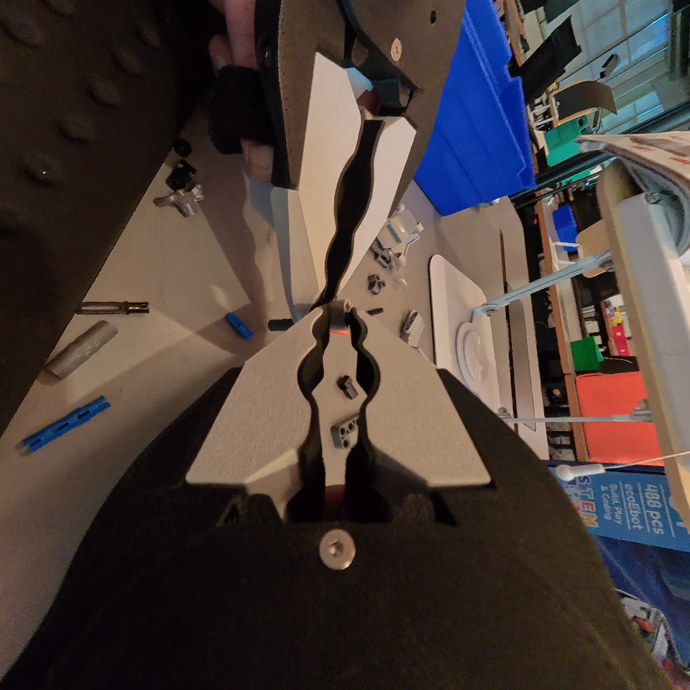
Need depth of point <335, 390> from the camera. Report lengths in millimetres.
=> Point <335, 390> sits about 206mm away.
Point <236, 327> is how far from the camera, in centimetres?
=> That's 15.8cm.
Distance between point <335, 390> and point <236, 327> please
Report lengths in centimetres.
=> That's roughly 8.0cm.
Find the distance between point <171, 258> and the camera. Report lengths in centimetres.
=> 14.3cm.
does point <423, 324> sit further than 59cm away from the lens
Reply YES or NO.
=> NO
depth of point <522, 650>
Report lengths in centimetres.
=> It's 4.1cm away.
